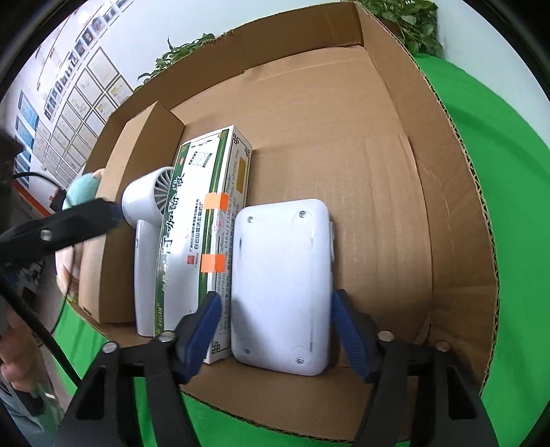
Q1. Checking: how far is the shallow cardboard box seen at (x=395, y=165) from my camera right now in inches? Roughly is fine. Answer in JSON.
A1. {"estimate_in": 5}

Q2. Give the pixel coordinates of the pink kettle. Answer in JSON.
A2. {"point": null}

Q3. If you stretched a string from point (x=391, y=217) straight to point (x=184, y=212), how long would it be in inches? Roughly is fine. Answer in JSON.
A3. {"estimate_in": 6}

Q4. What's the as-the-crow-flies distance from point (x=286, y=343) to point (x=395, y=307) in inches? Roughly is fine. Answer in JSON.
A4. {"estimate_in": 3}

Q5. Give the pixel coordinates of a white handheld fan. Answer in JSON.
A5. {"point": [146, 241]}

